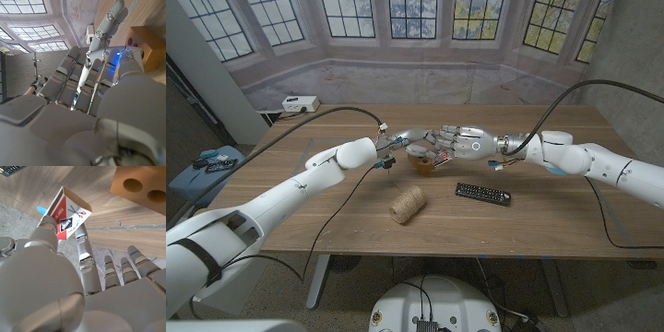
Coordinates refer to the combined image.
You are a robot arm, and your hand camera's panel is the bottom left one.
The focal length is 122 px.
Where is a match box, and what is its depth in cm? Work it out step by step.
Pixel: (67, 212)
Edges: (50, 204), (79, 226)
Apparent size = sqrt((79 - 50)^2 + (226 - 204)^2) = 36 px
Actual size: about 3.6 cm
Depth = focal length * actual size / apparent size = 122 * 3.6 / 36 = 12.2 cm
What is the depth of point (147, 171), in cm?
10.5
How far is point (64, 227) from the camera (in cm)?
13.5
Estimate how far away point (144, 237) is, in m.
0.354
